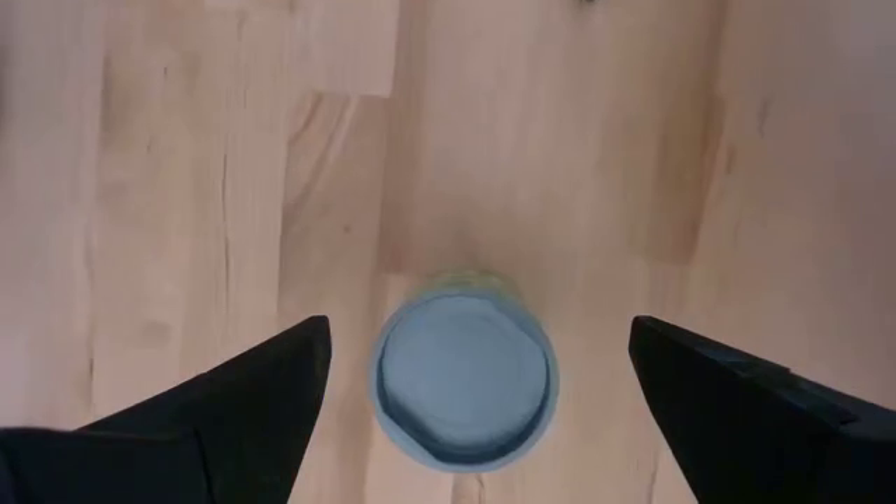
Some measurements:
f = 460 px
Estimate the distance between the camera and the grey-blue lid. In meters, please. Reply in plain English.
=> Its depth is about 0.156 meters.
Quick one: in the hand's frame, is the grey-blue lid up or down from the tool line, and how far? In meters, please. Reply in plain English.
=> Just 0.035 meters down.
how much to nudge the hand left or right for the grey-blue lid
In meters, please. Reply in plain English.
=> Roughly 0.004 meters left for the grey-blue lid.
